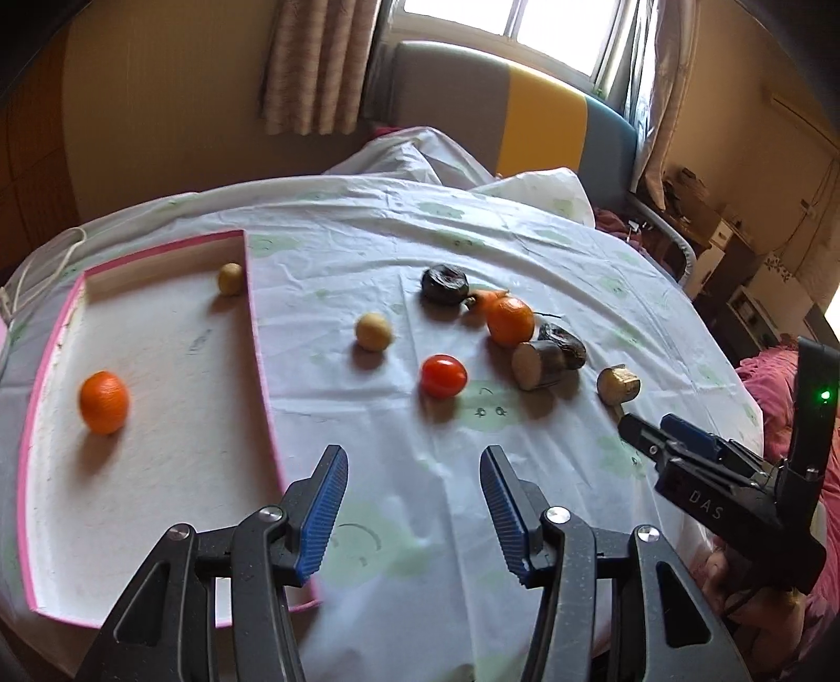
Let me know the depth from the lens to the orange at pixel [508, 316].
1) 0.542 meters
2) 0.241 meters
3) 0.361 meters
2)
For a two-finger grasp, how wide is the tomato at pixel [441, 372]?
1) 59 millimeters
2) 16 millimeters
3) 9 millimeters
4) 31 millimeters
4)
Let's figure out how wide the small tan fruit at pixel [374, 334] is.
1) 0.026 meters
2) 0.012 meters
1)
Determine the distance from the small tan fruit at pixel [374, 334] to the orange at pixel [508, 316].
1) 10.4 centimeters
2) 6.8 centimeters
1)
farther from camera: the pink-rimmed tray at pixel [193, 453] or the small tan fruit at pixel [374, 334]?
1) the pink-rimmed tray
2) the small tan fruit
2)
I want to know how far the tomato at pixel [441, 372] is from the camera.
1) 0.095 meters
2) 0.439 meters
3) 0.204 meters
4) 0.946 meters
3)
